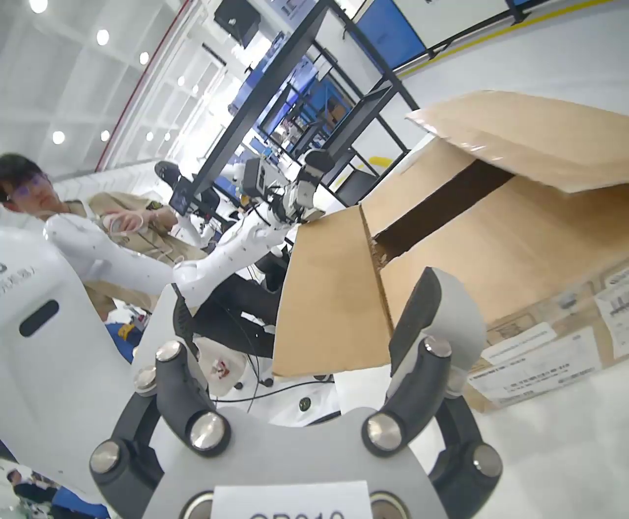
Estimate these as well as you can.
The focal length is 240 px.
Of the two, the spot at pixel [214, 96] and the spot at pixel [72, 98], the one nearest the camera is the spot at pixel [72, 98].
The depth of the spot at pixel [383, 43] is 3.05 metres.
Measured from the camera, the spot at pixel [462, 318] is 0.08 metres away.
